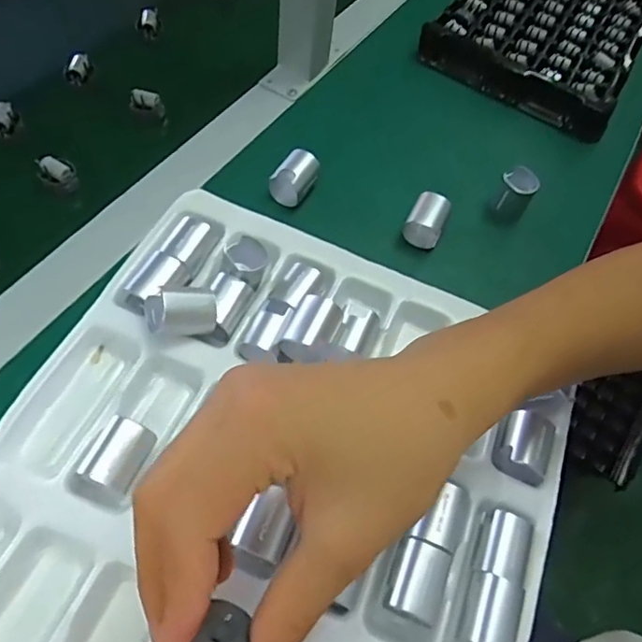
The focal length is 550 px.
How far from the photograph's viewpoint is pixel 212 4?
1.947ft

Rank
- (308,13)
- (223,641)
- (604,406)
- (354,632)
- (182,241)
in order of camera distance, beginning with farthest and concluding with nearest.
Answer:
(604,406)
(308,13)
(182,241)
(354,632)
(223,641)

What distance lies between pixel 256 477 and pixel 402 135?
1.335 feet

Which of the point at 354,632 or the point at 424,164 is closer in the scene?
the point at 354,632

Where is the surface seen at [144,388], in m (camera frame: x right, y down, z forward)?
(-0.110, 0.042, 0.357)

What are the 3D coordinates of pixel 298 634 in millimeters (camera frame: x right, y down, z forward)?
(-8, 110, 201)

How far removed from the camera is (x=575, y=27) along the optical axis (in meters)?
0.58

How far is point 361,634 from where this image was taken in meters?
0.29

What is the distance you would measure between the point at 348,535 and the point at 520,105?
0.50 metres

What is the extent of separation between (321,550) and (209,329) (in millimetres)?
191

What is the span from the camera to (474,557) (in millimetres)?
321

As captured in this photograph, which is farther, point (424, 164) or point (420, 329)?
point (424, 164)

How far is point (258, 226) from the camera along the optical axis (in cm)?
41.5

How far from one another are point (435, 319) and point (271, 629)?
0.25m

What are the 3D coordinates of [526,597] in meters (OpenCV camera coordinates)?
(0.113, 0.152, 0.305)

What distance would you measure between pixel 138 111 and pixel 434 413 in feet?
1.33

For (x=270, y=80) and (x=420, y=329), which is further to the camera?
(x=270, y=80)

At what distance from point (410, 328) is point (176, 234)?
17.9 centimetres

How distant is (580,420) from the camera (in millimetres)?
924

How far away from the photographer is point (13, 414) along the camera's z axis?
0.33 metres

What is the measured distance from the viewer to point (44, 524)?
1.003 feet

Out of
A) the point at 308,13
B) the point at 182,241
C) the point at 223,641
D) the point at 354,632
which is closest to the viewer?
the point at 223,641

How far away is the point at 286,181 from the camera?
0.43 m
